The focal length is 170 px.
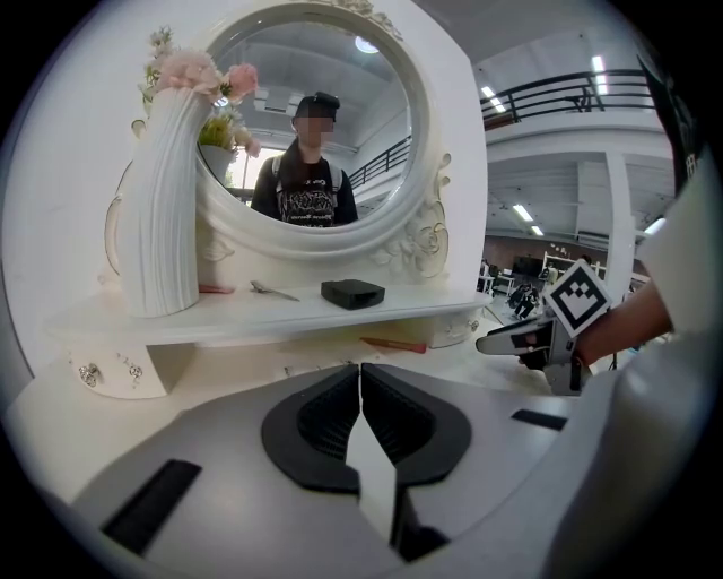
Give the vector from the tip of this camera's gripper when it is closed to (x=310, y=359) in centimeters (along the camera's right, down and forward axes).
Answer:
(-7.9, 5.0, 11.6)

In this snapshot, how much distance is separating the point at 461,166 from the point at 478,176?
14.0 cm

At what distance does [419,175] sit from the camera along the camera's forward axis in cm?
29.8

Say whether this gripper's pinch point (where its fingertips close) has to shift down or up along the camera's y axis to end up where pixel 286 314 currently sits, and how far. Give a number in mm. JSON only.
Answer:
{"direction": "up", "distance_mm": 24}

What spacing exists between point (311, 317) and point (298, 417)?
0.114m

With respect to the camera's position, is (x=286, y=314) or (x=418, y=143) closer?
(x=286, y=314)

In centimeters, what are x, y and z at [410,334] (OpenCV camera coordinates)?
(9.6, 9.1, 30.8)

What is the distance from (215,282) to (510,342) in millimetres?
419

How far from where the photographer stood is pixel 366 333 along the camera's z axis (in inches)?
12.12

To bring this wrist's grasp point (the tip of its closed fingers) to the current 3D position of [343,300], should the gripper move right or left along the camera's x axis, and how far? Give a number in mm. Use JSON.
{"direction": "left", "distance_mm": 26}

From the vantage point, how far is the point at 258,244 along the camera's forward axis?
0.681 feet

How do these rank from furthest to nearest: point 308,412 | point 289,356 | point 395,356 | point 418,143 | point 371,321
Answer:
point 418,143 → point 395,356 → point 289,356 → point 371,321 → point 308,412

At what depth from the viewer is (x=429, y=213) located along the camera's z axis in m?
0.344

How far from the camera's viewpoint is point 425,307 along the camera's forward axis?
22.3cm

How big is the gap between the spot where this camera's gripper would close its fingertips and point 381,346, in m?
0.181

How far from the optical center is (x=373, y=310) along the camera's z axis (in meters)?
0.200

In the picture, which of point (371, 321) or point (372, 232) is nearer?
point (371, 321)

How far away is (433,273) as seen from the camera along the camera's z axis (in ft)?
1.266

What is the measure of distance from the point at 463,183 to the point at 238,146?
0.564 metres

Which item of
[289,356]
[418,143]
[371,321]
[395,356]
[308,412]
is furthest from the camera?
[418,143]

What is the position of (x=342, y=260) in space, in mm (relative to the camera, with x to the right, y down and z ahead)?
(-29, -43, 280)

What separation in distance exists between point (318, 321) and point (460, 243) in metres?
0.469

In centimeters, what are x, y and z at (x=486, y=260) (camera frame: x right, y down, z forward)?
(392.6, -79.4, 456.1)

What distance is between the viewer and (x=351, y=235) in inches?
10.37

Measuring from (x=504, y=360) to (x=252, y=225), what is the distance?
45.7cm

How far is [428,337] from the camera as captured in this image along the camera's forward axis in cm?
28.4
